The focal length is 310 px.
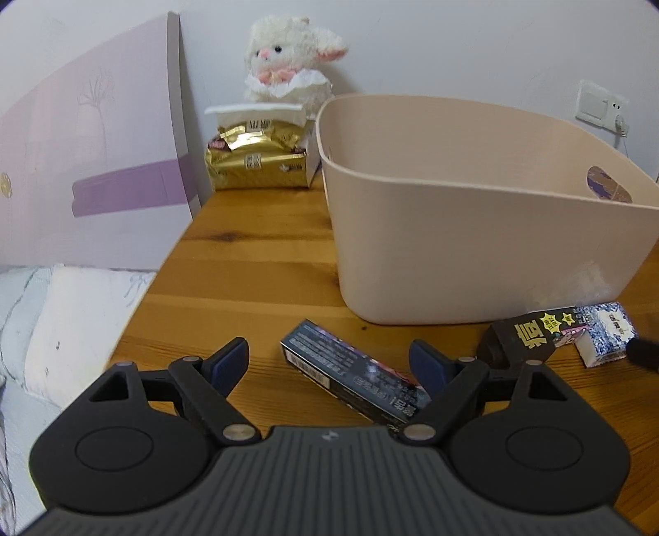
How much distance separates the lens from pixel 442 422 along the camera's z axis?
0.063 m

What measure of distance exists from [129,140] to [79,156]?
7.09 inches

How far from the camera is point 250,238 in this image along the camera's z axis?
303mm

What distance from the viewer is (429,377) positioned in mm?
116

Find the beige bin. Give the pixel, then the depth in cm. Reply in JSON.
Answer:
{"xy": [474, 256], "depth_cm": 15.0}

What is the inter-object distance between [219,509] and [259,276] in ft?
0.763

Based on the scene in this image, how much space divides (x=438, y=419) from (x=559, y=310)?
0.188 m

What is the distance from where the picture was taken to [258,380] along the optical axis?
0.190 m

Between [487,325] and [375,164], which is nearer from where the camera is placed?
[487,325]

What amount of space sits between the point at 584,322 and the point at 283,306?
0.781ft

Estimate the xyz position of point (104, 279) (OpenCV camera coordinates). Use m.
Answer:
(-0.595, 0.024, 0.646)

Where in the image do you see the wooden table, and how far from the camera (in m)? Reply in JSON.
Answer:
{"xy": [247, 264], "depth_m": 0.275}

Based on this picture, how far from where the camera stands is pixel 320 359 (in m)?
0.172

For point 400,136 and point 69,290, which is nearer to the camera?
point 400,136

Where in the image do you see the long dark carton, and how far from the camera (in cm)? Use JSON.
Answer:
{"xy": [350, 371], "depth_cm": 16.5}

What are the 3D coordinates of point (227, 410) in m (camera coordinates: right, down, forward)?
(-0.026, 0.035, 0.069)

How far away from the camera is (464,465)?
0.047m

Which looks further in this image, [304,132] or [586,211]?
[304,132]

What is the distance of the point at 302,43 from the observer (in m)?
0.355

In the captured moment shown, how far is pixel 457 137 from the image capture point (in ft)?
0.954
